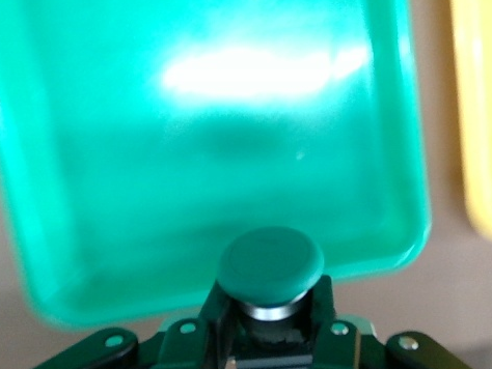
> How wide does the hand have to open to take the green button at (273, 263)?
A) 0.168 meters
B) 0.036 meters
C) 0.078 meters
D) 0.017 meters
B)
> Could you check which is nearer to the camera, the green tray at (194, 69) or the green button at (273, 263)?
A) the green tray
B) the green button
B)
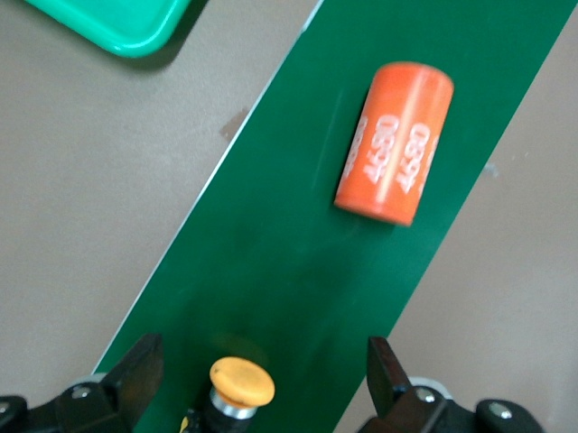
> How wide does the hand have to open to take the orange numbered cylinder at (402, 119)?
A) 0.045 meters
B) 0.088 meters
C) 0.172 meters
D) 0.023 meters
A)
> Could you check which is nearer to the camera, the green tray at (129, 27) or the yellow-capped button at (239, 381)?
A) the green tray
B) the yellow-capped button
B)
